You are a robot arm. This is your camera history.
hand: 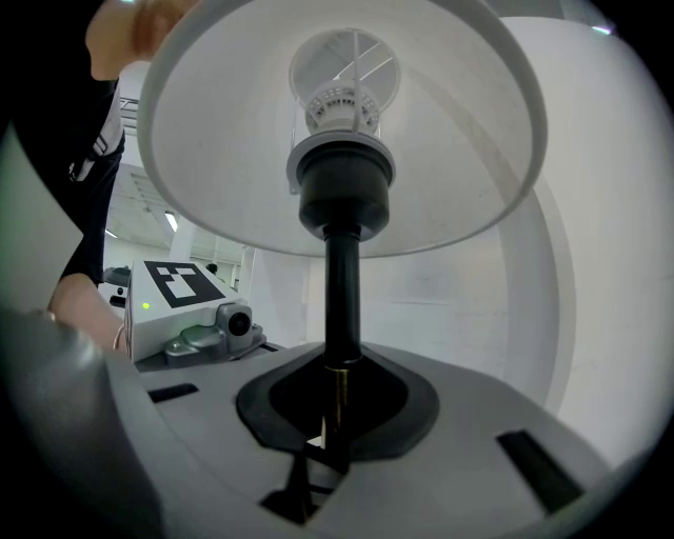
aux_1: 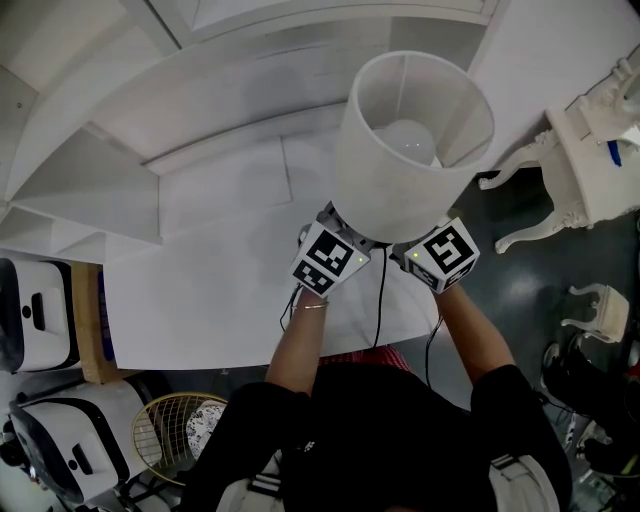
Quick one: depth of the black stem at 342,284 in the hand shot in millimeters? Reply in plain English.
Roughly 83 mm.
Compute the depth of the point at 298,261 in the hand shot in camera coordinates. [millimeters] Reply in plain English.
Its depth is about 625 mm.
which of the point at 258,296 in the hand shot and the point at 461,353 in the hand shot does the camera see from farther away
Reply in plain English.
My answer is the point at 258,296 in the hand shot.
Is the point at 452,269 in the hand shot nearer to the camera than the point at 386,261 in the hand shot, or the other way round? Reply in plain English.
That would be the point at 452,269 in the hand shot.
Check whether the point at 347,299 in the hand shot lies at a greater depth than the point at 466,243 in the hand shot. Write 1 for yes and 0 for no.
0
